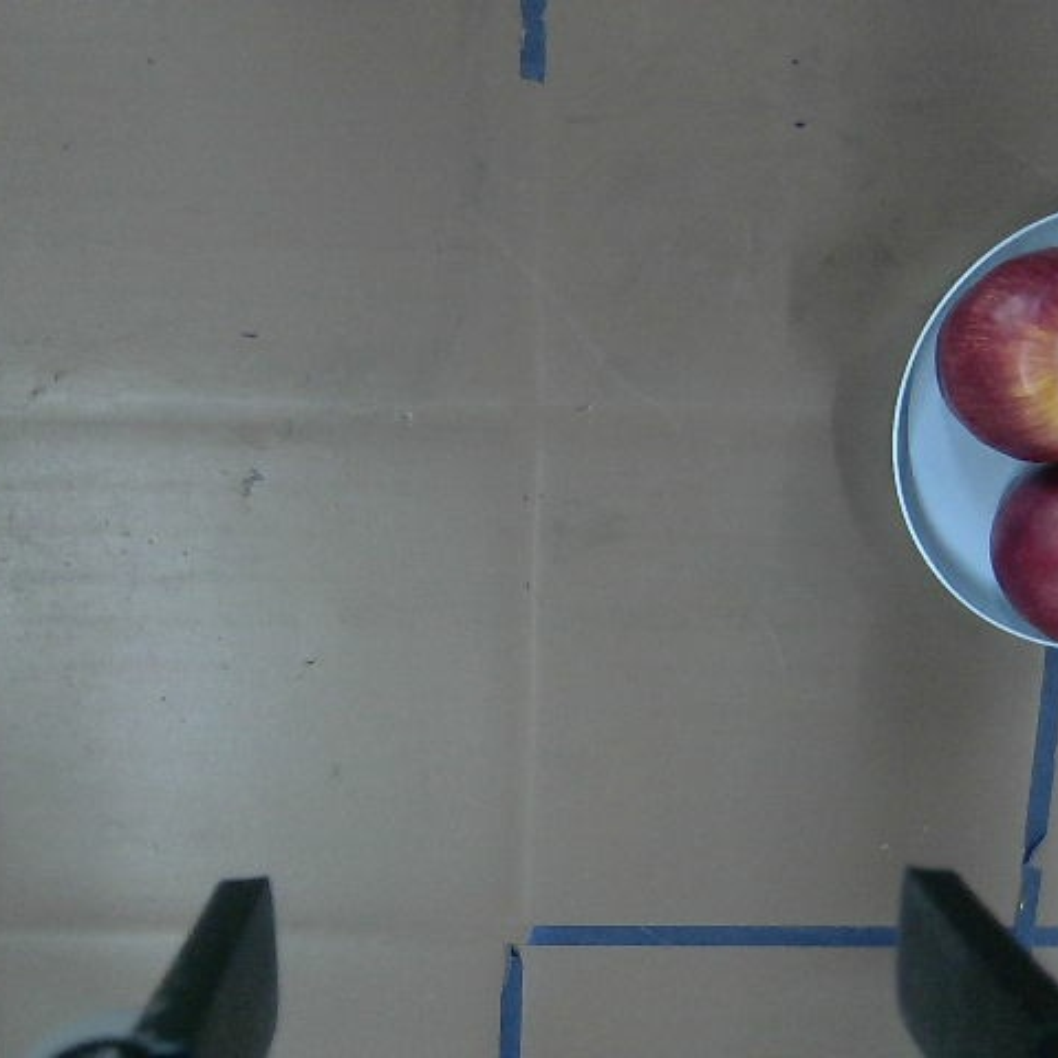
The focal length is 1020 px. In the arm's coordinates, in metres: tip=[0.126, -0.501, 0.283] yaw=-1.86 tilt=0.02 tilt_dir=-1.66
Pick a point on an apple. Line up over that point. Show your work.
Apple: pixel (1056, 351)
Going straight down, the gripper lands at: (524, 601)
Gap right in the picture ≈ 0.186 m
Gap up in the picture ≈ 0.098 m
Picture right, in the arm's axes = (cos(yaw), sin(yaw)) = (cos(-1.86), sin(-1.86)) = (-0.285, -0.958)
Picture up, in the arm's axes = (-sin(yaw), cos(yaw)) = (0.958, -0.285)
Move = gap right · picture right + gap up · picture up = 0.186 · (-0.285, -0.958) + 0.098 · (0.958, -0.285) = (0.041, -0.206) m
Goal = tip + move = (0.126, -0.501) + (0.041, -0.206) = (0.167, -0.707) m
Distance to move = √(0.041² + (-0.206)²) = 0.210 m
Lined up to begin with (within 0.02 m)? 0.210 ≥ 0.02, so no
